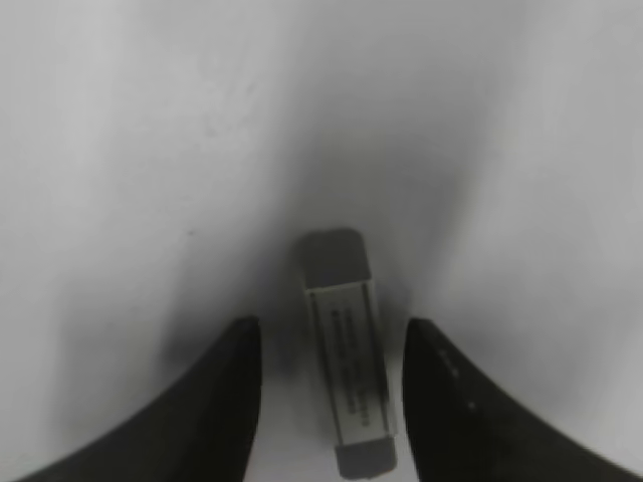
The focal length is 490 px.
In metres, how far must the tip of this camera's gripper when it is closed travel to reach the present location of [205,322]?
0.03

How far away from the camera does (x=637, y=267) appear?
123 millimetres

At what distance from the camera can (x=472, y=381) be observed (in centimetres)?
8.8

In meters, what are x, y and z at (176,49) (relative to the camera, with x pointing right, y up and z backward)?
(-0.028, 0.034, -0.097)

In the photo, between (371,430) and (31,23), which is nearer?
(31,23)

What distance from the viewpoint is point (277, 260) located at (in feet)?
0.38

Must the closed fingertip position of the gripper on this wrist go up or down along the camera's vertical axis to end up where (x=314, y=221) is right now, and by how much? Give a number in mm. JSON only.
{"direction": "up", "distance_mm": 36}

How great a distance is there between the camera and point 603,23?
101 mm

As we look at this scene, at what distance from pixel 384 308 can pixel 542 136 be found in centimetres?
5.4

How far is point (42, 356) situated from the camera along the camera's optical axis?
4.71 inches

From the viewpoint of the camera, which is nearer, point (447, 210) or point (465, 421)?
point (465, 421)

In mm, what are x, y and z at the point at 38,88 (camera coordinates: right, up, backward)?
(-55, 26, -98)

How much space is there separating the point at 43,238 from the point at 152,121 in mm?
36

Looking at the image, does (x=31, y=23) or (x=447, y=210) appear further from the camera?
(x=447, y=210)

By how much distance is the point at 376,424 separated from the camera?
0.405ft

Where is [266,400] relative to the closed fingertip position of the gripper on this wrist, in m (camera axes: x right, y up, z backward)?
(-0.017, -0.011, -0.010)

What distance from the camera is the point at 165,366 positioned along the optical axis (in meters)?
0.12

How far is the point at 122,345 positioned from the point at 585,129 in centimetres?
11.8

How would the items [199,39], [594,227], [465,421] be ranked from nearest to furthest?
[465,421], [199,39], [594,227]

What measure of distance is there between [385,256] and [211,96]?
0.05m

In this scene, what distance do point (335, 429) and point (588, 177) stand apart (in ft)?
0.28

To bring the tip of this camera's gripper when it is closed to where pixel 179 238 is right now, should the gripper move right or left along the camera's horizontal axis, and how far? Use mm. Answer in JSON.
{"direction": "left", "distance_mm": 35}

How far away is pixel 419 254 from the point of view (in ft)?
0.39

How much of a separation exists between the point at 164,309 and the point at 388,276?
0.177 ft

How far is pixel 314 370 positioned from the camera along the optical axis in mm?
128

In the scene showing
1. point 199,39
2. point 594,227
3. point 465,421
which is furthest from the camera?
point 594,227

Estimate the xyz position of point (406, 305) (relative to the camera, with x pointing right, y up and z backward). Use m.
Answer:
(0.021, -0.020, -0.122)
